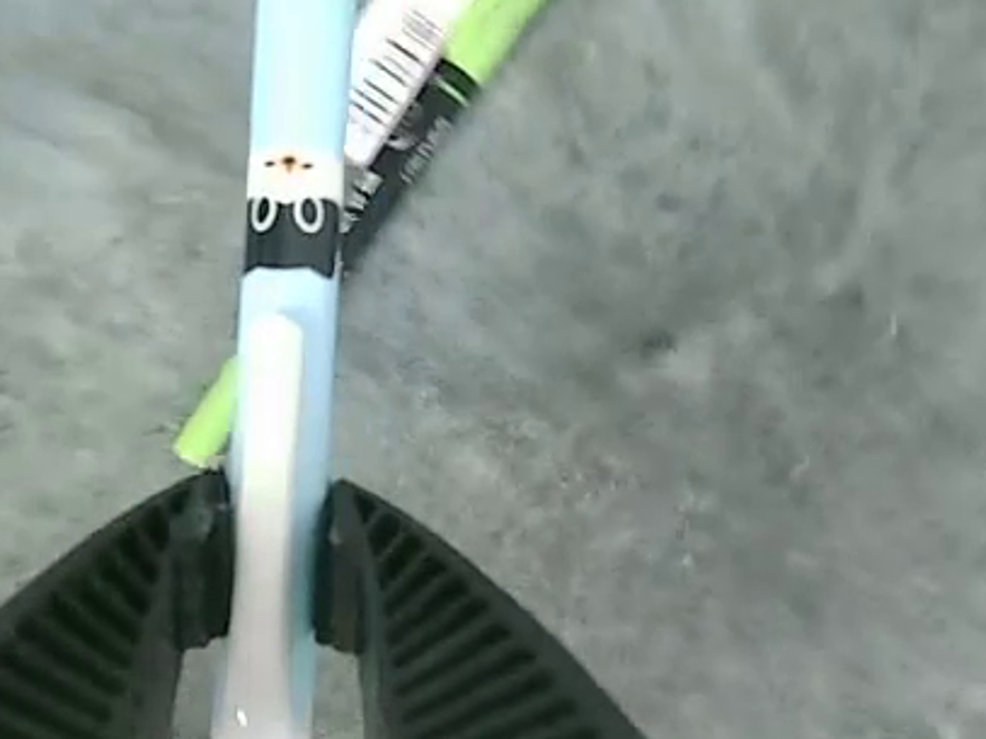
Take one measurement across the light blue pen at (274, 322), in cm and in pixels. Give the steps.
Actual size ≈ 1.2 cm
Edges: (239, 320), (336, 326)
Size in pixels = √((336 − 239)² + (326 − 320)²) = 97 px
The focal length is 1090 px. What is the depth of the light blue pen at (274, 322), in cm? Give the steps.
Depth = focal length × actual size ÷ size in pixels = 1090 × 1.2 ÷ 97 = 13.5 cm
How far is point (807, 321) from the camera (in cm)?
24.8
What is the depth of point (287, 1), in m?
0.139
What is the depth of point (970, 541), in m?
0.261
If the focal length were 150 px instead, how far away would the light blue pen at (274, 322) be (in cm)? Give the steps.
Depth = focal length × actual size ÷ size in pixels = 150 × 1.2 ÷ 97 = 1.9 cm
